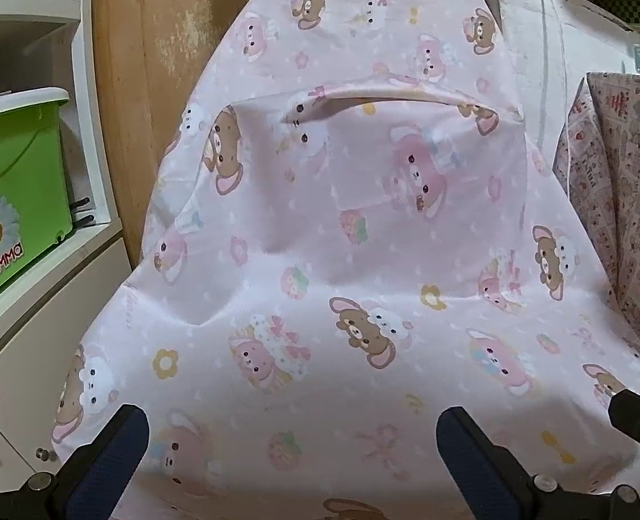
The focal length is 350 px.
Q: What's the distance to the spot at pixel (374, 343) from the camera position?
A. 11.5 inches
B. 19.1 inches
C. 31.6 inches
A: A.
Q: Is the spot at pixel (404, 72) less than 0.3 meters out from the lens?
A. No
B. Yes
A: A.
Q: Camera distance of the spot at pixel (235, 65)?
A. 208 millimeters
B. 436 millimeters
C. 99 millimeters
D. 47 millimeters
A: B.
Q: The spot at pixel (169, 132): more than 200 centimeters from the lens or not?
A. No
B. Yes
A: A.
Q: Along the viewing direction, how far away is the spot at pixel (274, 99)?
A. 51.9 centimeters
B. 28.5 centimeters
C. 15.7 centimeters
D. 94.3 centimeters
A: B.
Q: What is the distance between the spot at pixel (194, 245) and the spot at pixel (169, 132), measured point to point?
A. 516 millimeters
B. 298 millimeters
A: A.
